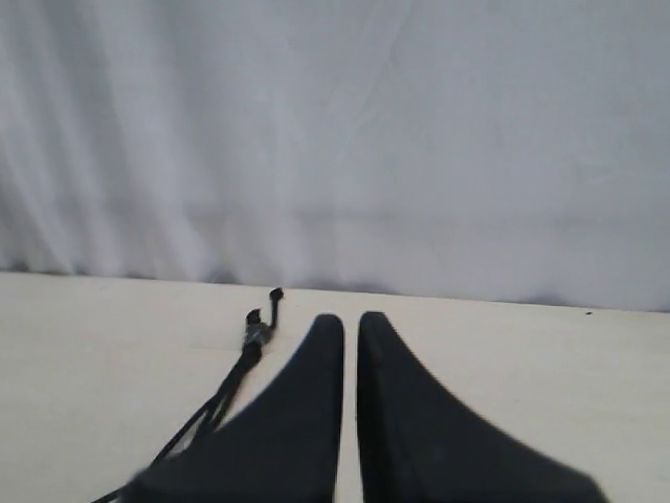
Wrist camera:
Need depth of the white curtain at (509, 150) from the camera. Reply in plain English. Depth: 57.3 centimeters.
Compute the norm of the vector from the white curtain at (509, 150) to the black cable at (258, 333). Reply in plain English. ~35.1 centimeters
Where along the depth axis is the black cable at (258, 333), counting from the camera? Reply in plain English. About 59.8 centimeters from the camera.
